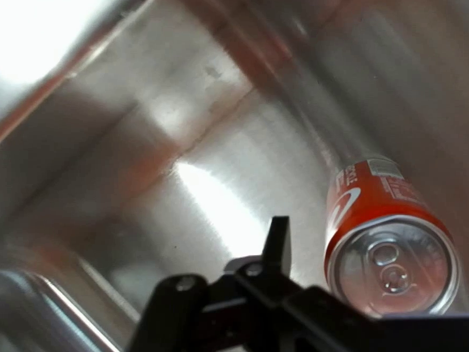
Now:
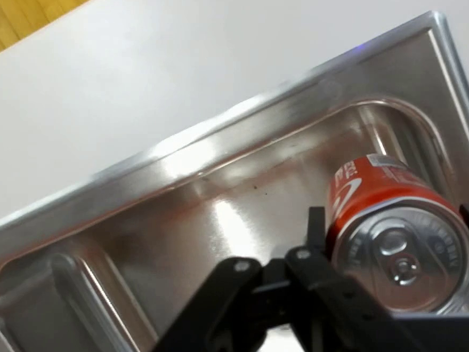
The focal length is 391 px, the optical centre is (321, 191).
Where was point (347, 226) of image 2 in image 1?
moved
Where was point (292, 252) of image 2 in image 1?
on the gripper
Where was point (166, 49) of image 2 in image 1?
out of view
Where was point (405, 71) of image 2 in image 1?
out of view
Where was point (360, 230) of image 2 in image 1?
moved
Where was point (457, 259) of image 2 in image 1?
moved
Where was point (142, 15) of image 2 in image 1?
out of view
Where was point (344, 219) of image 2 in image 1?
moved
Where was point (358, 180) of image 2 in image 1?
moved
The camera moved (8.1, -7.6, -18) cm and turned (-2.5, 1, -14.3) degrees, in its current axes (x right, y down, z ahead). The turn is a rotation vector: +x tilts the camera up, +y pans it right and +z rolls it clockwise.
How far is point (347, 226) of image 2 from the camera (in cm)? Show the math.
Match in image 1: it moved, so can't triangulate
Depth: about 14.6 cm
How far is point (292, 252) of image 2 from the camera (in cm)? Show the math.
Match in image 1: it moves with the camera, so can't triangulate
Depth: about 12.6 cm
